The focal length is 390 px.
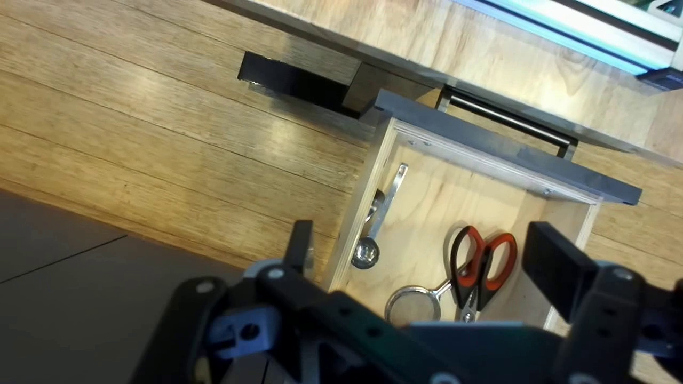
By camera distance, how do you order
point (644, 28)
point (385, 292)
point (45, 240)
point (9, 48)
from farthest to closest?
point (9, 48) → point (45, 240) → point (385, 292) → point (644, 28)

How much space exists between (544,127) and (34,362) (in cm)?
70.3

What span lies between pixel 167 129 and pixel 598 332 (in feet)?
4.178

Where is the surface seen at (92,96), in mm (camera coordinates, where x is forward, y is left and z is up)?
(1170, 753, 290)

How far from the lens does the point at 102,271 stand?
84.3 centimetres

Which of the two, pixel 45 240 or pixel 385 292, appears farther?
pixel 45 240

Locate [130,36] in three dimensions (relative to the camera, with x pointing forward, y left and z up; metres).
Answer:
(1.166, 0.636, 0.469)

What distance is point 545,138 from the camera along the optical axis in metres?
0.476

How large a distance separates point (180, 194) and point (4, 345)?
72.6 centimetres

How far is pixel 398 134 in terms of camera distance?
0.461 meters

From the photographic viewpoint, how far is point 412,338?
82mm

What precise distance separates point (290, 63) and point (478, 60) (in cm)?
85.9

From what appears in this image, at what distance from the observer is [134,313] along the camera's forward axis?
717 mm

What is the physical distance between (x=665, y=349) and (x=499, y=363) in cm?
6.6

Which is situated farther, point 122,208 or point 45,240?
point 122,208

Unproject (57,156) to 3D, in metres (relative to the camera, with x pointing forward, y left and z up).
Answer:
(1.177, 0.861, 0.113)

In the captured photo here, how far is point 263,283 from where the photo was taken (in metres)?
0.111

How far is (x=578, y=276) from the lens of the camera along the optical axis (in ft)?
0.411

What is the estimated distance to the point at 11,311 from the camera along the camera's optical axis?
0.587 metres

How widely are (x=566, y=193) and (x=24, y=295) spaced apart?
827mm

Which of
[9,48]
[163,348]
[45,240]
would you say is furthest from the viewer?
[9,48]

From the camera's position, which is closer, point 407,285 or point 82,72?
point 407,285

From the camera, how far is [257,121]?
120.3 centimetres
